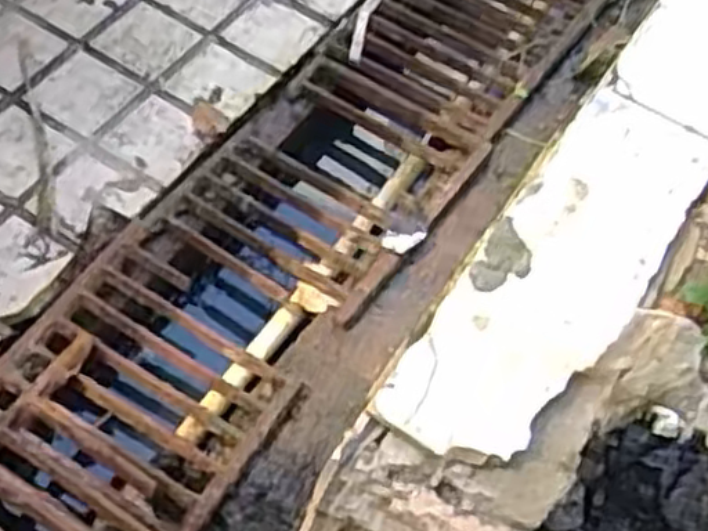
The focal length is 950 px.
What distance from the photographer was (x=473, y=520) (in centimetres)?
66.3

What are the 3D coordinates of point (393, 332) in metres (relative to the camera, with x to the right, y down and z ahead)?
(0.038, 0.067, 0.953)

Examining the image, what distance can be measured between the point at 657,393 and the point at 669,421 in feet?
0.075

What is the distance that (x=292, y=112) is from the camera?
1129 mm

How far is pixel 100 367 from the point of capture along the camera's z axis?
0.893m

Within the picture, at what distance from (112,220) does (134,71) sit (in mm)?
226

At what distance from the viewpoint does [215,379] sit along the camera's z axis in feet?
2.966

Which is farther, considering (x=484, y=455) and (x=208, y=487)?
(x=208, y=487)

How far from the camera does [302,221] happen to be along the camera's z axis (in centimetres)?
103.5

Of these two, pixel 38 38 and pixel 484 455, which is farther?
pixel 38 38

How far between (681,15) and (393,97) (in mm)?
333

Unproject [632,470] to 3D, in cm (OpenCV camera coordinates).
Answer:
(20.3, 15.1, 71.9)

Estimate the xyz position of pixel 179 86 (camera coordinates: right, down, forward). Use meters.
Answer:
(-0.209, -0.213, 1.114)

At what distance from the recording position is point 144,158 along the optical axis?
1.049 m

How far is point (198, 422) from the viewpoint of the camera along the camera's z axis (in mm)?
884

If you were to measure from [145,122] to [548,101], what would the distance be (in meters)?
0.487

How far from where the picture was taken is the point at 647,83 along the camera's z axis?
87.7cm

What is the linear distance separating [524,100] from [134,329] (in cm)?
55.3

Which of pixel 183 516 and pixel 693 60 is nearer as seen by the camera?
pixel 183 516

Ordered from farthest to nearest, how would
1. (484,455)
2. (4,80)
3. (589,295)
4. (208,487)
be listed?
(4,80), (208,487), (589,295), (484,455)

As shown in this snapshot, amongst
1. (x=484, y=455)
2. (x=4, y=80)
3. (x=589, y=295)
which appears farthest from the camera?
(x=4, y=80)

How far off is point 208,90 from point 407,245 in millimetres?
315

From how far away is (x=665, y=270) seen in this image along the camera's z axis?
0.785m
